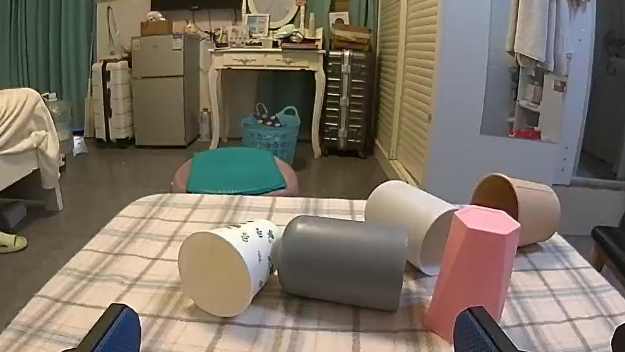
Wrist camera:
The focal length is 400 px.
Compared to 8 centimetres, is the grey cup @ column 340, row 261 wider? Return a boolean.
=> False
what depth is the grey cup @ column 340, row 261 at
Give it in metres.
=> 0.298 metres or so.
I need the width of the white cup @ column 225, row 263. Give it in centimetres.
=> It's about 7.7 centimetres across.
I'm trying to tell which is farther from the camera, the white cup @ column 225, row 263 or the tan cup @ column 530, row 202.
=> My answer is the tan cup.
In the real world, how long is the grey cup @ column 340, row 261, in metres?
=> It's about 0.102 metres long.
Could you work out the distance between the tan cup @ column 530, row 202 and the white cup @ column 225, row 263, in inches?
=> Estimated: 12.6 inches.
